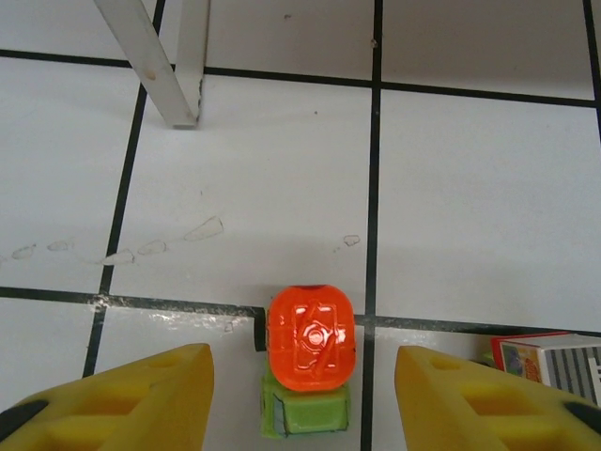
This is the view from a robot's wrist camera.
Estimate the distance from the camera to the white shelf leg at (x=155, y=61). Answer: Approx. 11.3 cm
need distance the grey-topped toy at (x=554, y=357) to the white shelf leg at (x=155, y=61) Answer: Approx. 14.4 cm
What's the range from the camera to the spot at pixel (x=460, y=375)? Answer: Approx. 7.3 cm
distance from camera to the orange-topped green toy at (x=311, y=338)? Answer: Approx. 10.2 cm
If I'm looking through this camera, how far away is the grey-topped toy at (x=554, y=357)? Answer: Approx. 10.2 cm
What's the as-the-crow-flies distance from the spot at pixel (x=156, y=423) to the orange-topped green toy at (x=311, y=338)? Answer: Approx. 5.0 cm
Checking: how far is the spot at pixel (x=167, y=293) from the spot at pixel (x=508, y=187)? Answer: Approx. 14.3 cm
